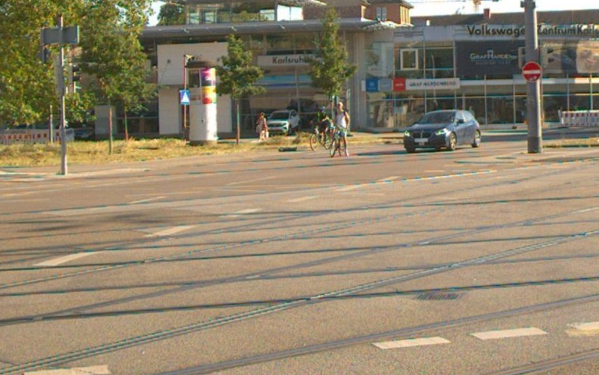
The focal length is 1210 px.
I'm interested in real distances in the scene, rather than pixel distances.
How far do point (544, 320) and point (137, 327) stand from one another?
2.95m

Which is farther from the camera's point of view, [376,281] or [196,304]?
[376,281]

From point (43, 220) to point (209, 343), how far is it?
38.6 feet

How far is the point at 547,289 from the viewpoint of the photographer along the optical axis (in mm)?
10084

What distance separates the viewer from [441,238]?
47.5 feet

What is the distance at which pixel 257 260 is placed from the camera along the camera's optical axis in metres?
12.9

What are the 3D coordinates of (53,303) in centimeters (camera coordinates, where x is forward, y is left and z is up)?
(1055, 206, -92)

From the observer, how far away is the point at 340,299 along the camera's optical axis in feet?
33.6

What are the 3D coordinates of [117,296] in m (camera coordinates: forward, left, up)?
(10.76, 1.56, -0.89)

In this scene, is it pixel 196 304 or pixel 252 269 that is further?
pixel 252 269

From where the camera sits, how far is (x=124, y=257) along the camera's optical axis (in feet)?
44.8

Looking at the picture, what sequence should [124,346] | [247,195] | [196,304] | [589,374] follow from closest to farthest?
[589,374]
[124,346]
[196,304]
[247,195]

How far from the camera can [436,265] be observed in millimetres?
12056

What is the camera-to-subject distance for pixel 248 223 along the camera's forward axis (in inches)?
687

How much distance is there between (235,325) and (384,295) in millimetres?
1674

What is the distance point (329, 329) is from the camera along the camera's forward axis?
28.3ft

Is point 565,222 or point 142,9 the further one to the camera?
point 142,9

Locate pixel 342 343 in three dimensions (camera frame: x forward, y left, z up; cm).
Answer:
(833, -30, -101)

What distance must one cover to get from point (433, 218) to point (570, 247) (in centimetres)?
429

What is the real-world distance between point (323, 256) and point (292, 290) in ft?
8.40

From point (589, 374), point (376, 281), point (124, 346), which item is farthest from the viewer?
point (376, 281)

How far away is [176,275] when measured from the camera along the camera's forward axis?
39.1 feet

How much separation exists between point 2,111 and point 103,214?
43.5 meters
